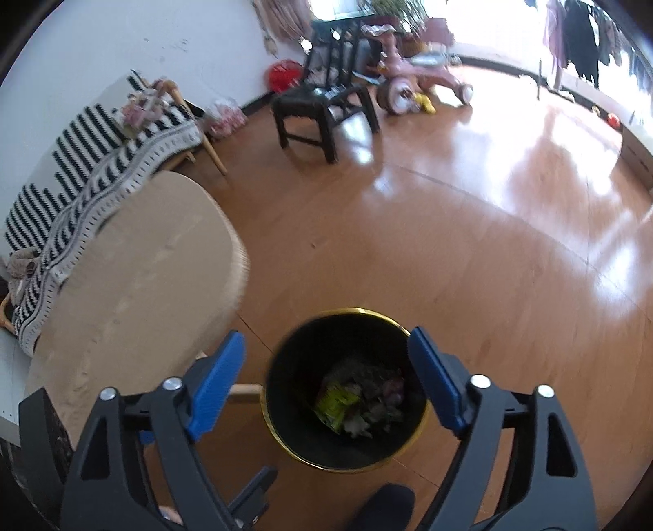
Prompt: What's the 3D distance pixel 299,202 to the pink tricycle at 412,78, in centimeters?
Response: 106.1

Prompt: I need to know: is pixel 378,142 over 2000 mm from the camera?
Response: No.

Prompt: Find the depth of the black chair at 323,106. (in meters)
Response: 0.858

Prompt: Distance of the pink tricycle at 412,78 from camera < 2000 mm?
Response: Yes.

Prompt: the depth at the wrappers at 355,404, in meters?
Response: 0.454

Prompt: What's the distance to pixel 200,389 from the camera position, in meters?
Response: 0.068

